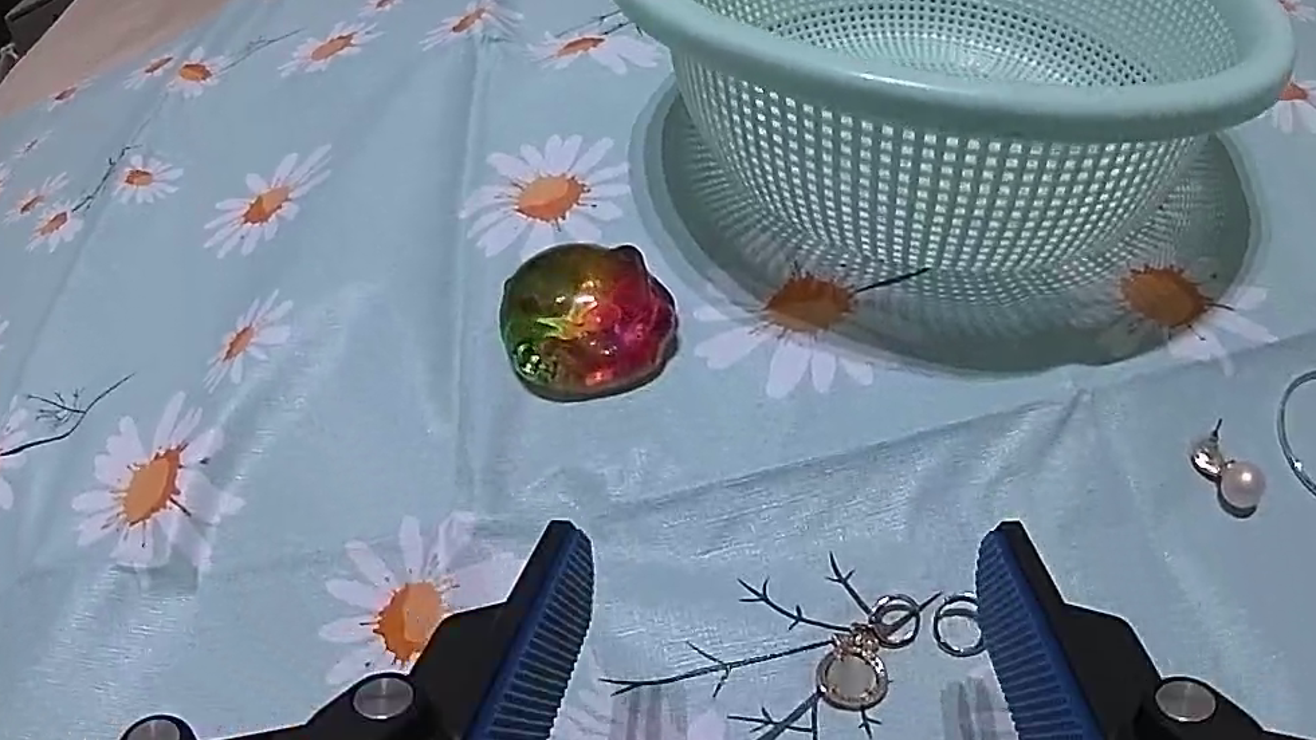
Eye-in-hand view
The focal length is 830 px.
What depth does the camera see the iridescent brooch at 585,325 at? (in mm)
200 millimeters
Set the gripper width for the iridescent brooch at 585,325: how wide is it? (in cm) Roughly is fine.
5 centimeters
